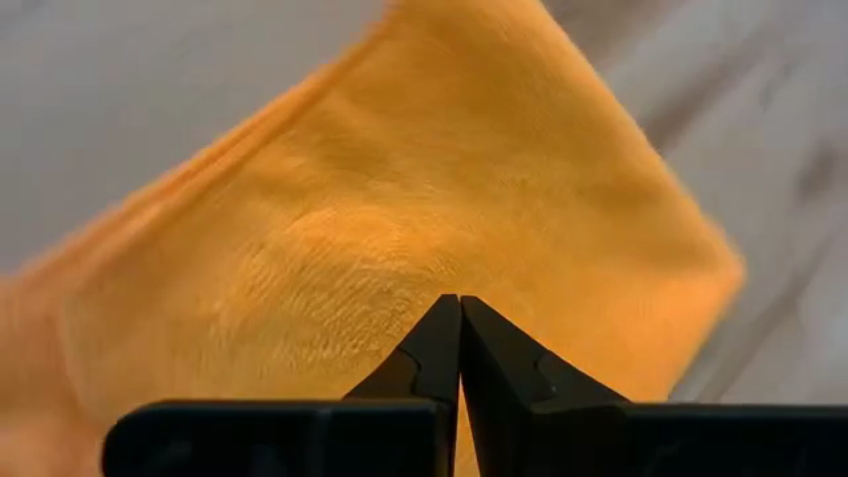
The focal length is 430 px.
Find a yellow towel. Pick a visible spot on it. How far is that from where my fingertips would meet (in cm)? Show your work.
Where the fingertips would meet: pixel (466, 317), depth ≈ 11.0 cm
Yellow towel: pixel (448, 170), depth ≈ 15.6 cm
Forward = object depth − fingertip depth = 15.6 − 11.0 = 4.6 cm
Right of the fingertips ≈ -0.2 cm
Down from the fingertips ≈ -4.5 cm
Total distance = √(forward² + right² + down²) = √(4.6² + (-0.2)² + (-4.5)²) = 6.4 cm
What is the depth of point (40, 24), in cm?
12.3
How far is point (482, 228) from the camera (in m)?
0.158
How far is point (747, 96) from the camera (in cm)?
20.7
